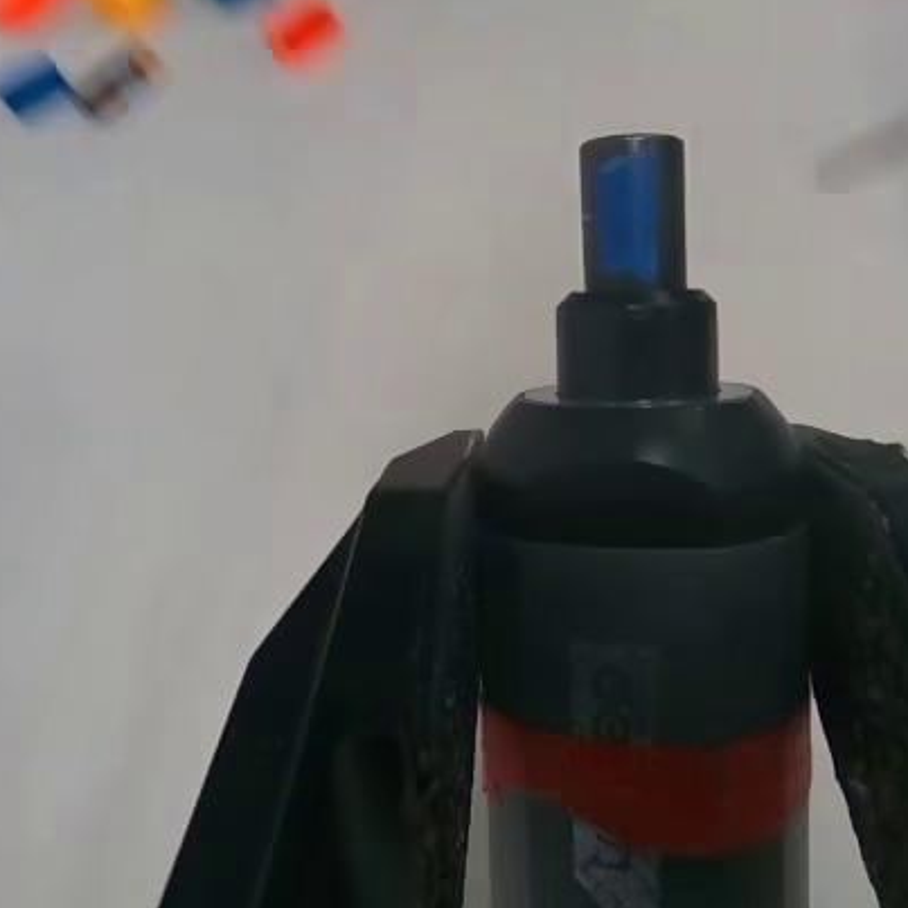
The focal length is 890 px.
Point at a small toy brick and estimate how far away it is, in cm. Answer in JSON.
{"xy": [303, 30], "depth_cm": 47.9}
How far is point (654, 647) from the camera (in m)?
0.079
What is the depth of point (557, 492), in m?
0.082
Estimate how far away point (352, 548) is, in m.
0.076
